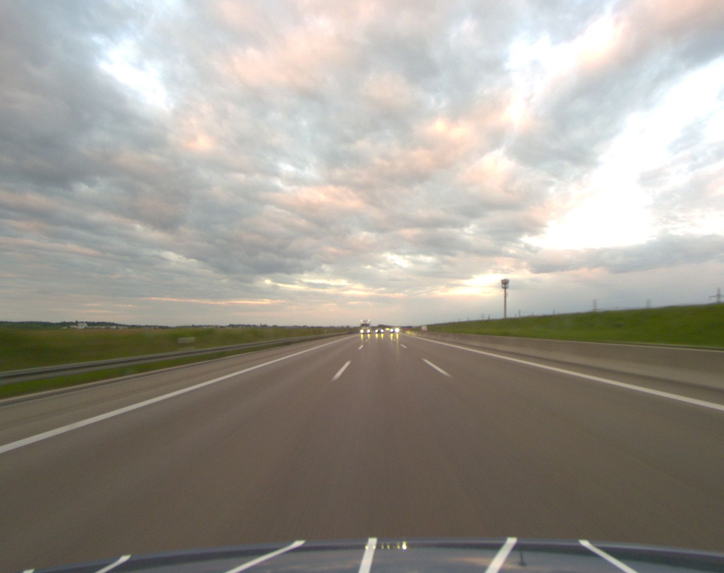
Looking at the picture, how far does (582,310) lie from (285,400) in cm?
7092

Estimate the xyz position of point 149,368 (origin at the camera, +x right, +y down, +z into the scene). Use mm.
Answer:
(-8784, 3421, 17034)

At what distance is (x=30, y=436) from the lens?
6984 mm

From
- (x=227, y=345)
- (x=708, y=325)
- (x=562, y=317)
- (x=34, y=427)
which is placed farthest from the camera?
(x=562, y=317)

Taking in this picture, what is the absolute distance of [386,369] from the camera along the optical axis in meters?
15.6

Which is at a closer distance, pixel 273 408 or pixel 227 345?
pixel 273 408

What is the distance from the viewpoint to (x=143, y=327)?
22525mm

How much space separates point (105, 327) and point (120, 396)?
388 inches

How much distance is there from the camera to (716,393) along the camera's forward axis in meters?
7.99

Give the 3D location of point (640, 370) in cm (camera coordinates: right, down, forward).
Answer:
(746, 225, 1064)

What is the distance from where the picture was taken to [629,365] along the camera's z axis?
441 inches

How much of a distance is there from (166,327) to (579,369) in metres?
22.8

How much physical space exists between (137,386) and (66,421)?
544 centimetres

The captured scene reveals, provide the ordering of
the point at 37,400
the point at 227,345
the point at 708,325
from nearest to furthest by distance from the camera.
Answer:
the point at 37,400 → the point at 227,345 → the point at 708,325

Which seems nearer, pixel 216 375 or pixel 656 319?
pixel 216 375

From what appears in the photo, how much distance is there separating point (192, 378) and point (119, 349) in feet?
19.2

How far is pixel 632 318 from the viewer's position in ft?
163

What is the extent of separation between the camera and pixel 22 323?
572 inches

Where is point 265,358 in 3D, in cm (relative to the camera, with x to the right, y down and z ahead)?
(-554, 423, 2363)

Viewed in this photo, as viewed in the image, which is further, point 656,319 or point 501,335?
point 656,319

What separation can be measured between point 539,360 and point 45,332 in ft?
64.5

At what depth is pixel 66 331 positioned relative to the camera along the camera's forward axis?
16.8 m

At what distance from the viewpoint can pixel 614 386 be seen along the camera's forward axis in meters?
9.92
